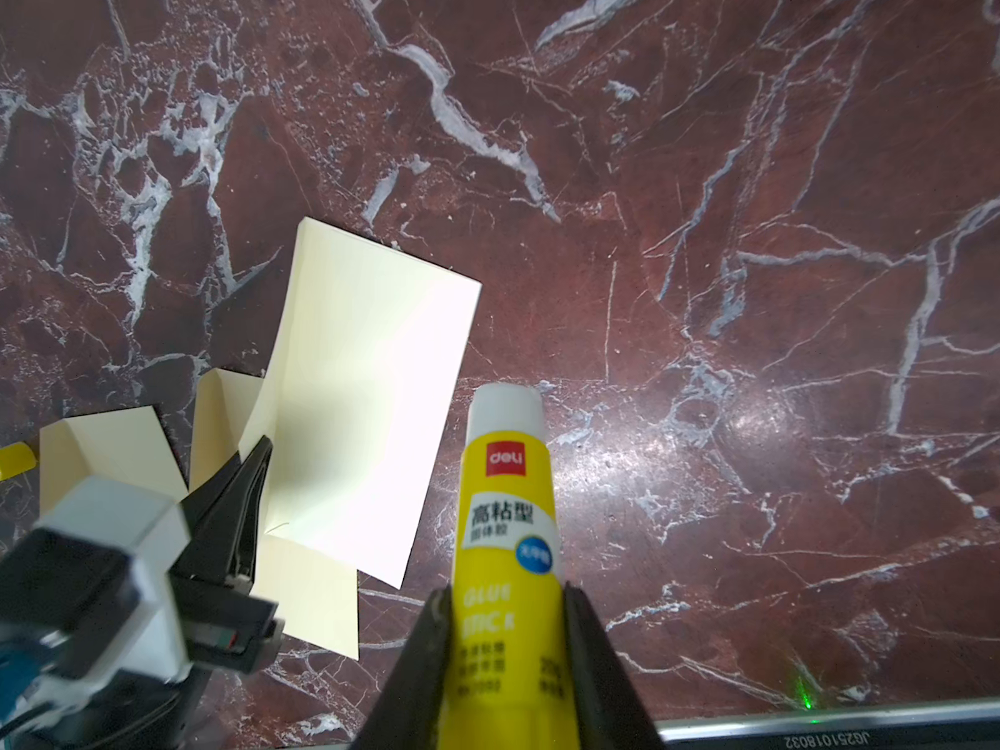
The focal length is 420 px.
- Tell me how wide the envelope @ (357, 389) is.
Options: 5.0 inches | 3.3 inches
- 5.0 inches
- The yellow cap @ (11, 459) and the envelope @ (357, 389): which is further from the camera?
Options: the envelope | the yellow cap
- the yellow cap
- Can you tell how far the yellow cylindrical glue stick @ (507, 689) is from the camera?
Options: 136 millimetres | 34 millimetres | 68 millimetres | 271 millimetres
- 68 millimetres
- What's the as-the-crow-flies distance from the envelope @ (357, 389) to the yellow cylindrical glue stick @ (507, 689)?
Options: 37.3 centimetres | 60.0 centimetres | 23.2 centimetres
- 23.2 centimetres
